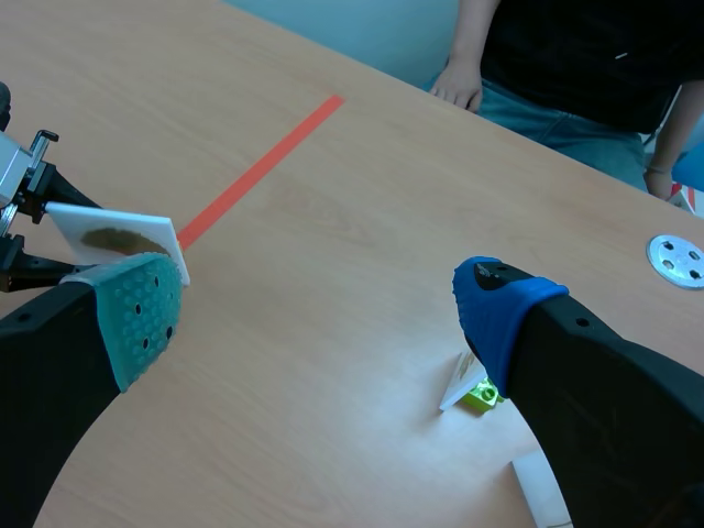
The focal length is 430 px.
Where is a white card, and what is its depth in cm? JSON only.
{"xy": [91, 230], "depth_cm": 33.2}
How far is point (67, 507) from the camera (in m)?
0.298
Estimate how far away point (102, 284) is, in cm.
10.0
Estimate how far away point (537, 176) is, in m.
0.553
